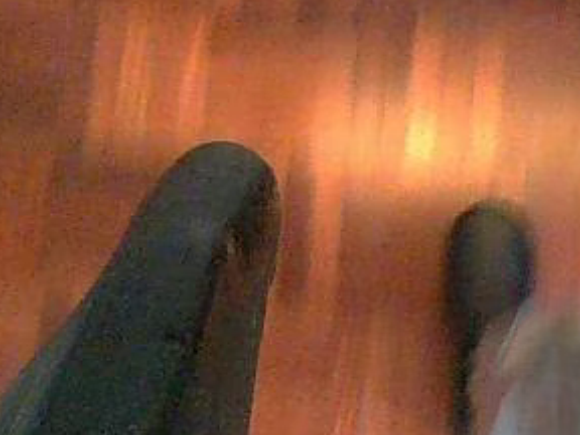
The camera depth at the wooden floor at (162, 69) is 69 cm.
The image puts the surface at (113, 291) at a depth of 7 cm.
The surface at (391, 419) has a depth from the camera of 66 cm.
